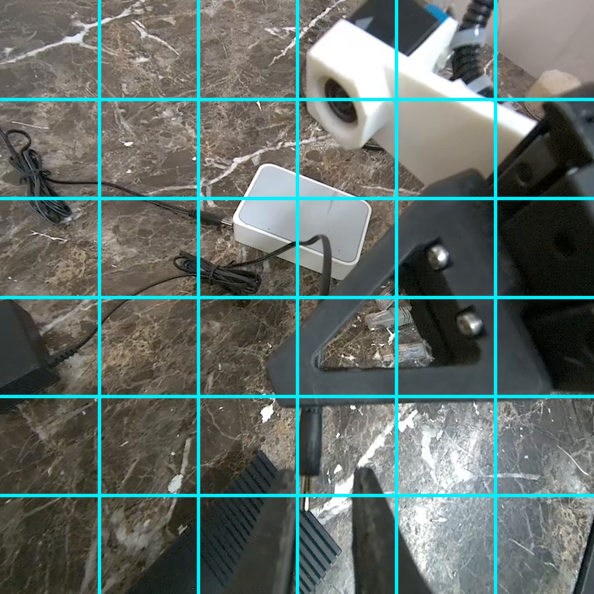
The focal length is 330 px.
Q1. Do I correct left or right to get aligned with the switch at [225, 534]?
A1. Should be left.

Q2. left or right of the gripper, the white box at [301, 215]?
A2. I'd say left.

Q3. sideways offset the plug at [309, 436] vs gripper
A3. Around 0.5 cm to the left.

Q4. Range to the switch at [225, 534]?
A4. 16.9 cm, roughly.

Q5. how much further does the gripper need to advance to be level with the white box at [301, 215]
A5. The white box at [301, 215]: 21.0 cm.

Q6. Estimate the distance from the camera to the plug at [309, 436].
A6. Estimated at 12.2 cm.

